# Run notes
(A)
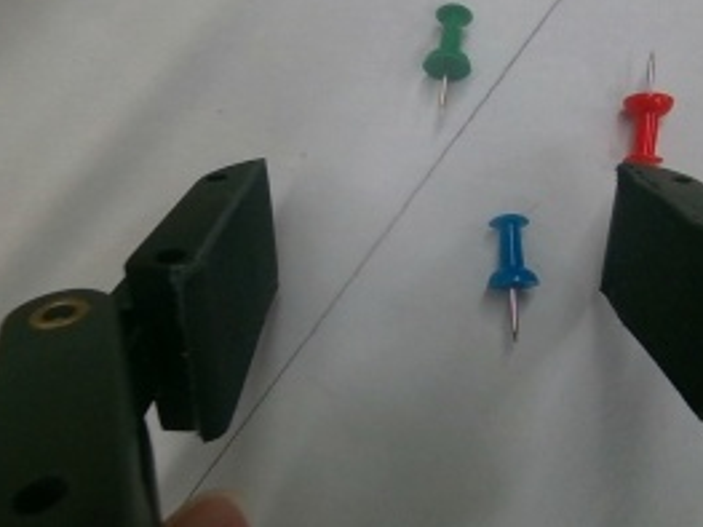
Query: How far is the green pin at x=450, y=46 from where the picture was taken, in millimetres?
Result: Estimated at 110 millimeters.
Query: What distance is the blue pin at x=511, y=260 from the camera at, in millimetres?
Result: Approximately 104 millimeters.
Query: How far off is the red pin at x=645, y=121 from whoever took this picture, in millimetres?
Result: That's 107 millimeters.
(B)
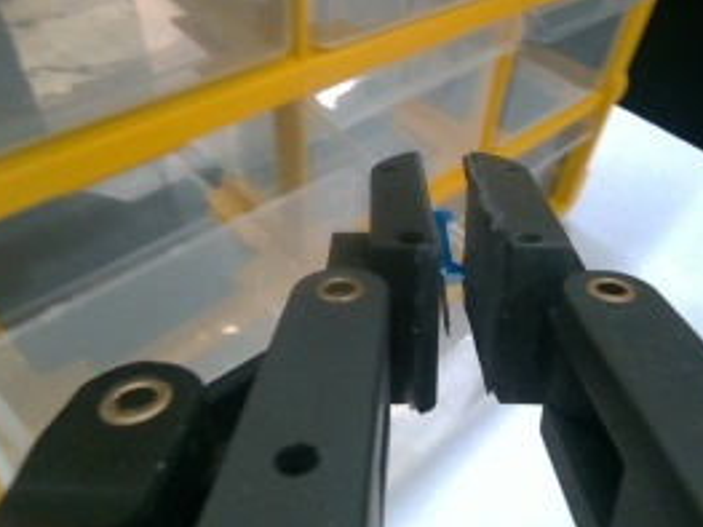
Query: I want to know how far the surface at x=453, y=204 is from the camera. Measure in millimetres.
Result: About 316 millimeters.
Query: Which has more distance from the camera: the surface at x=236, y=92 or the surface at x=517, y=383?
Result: The surface at x=236, y=92 is more distant.
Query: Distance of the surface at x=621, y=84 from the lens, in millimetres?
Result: Its depth is about 366 millimeters.
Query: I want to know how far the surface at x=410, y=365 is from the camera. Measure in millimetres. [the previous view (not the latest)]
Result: It's 105 millimeters away.
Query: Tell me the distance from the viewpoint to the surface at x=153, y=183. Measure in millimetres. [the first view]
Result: The surface at x=153, y=183 sits about 111 millimeters away.
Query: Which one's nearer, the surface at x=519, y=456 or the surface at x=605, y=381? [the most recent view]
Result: Should be the surface at x=605, y=381.
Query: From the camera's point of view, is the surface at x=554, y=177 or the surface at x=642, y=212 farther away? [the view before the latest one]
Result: The more distant is the surface at x=554, y=177.
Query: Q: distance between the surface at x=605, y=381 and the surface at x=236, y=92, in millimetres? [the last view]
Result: They're about 143 millimeters apart.
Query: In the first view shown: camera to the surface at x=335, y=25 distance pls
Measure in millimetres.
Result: Estimated at 116 millimeters.
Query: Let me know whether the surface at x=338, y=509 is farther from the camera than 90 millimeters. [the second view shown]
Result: No.
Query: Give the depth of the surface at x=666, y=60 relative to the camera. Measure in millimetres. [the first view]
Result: Looks like 114 millimeters.
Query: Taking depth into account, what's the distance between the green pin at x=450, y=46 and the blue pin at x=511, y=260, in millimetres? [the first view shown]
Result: Looks like 43 millimeters.
